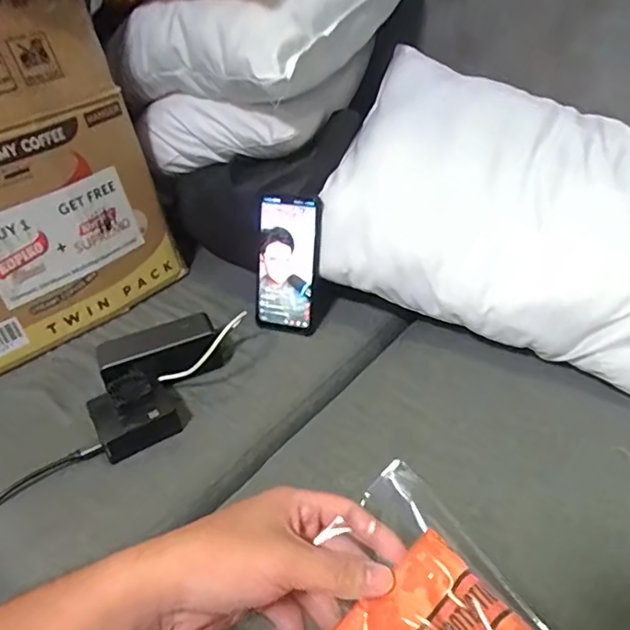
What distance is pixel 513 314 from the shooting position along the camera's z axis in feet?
1.840

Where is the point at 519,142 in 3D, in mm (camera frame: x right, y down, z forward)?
(218, -184, 582)

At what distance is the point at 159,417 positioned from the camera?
54.7 cm

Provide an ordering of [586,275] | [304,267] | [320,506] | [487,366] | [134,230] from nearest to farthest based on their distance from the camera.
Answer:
[320,506] → [586,275] → [487,366] → [304,267] → [134,230]

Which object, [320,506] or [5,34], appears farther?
[5,34]

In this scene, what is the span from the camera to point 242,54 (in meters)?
0.563

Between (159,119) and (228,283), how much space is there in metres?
0.238

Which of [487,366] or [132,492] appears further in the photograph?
[487,366]

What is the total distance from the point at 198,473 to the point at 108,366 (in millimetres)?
152

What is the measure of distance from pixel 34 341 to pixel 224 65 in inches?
15.88

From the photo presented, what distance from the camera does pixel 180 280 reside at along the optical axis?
2.650 feet

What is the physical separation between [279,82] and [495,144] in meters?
0.238

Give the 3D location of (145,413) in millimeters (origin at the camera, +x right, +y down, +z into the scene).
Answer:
(-168, 98, 542)

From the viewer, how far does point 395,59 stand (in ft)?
2.383

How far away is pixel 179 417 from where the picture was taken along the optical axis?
21.77 inches

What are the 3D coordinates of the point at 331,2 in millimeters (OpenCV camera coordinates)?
(18, -335, 586)

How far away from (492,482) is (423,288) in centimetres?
22.2

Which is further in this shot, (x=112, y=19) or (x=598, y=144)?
(x=112, y=19)

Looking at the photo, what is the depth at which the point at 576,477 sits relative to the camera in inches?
18.96

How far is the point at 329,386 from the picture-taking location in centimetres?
62.7

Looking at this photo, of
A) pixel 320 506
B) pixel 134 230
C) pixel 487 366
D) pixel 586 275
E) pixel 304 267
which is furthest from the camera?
pixel 134 230

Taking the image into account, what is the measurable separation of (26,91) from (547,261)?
57.1cm

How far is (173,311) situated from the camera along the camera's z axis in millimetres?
776
